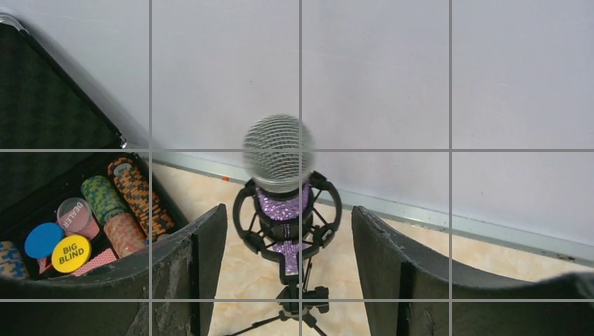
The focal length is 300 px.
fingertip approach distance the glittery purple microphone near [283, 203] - 50 millimetres
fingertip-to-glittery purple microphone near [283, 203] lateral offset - 6 millimetres to the left
